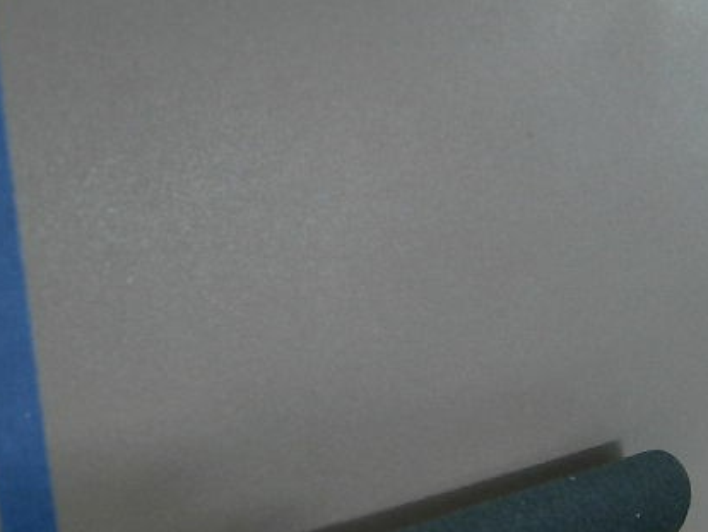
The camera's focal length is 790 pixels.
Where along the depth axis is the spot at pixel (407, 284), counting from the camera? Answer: 20.7 cm.
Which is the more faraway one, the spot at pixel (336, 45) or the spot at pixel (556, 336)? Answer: The spot at pixel (556, 336).
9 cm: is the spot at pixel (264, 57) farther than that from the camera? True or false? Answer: True.
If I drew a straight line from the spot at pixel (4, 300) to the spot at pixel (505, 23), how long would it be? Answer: 14.6 cm.
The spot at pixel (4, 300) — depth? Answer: 14.6 cm.
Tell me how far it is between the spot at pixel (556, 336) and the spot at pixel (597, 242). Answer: 3.4 cm.
